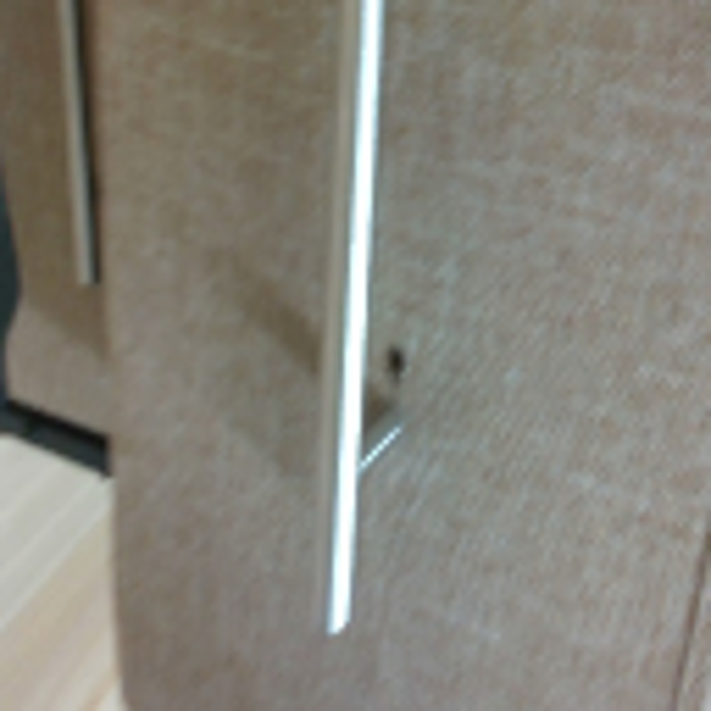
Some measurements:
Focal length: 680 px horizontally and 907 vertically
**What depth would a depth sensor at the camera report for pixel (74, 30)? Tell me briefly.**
The z-distance from the camera to pixel (74, 30) is 15 inches.

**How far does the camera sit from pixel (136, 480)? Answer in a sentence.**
The estimated depth of pixel (136, 480) from the camera is 10 inches.

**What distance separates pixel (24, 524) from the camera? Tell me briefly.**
Looking through the camera, pixel (24, 524) is about 22 inches away.

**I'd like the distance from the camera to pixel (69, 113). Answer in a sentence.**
In this image, the depth of pixel (69, 113) is roughly 15 inches.

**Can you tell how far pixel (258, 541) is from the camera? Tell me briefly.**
Pixel (258, 541) appears at a camera distance of 9 inches.

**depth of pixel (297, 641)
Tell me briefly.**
The range from the camera to pixel (297, 641) is 9 inches.

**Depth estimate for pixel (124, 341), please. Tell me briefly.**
Pixel (124, 341) has a depth from the camera of 9 inches.

